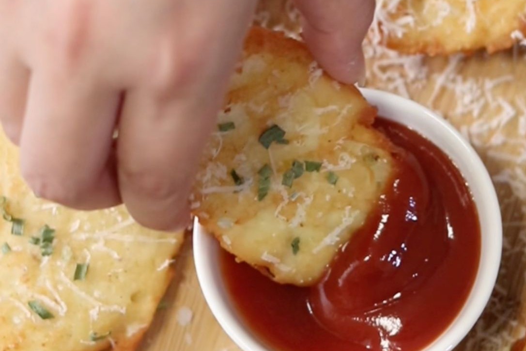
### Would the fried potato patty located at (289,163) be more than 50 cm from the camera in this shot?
No

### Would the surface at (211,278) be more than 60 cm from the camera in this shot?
No

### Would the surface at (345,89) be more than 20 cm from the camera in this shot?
Yes

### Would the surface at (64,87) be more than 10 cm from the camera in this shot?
Yes

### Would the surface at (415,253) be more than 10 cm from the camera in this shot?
Yes

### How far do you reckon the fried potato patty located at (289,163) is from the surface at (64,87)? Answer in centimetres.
8.6

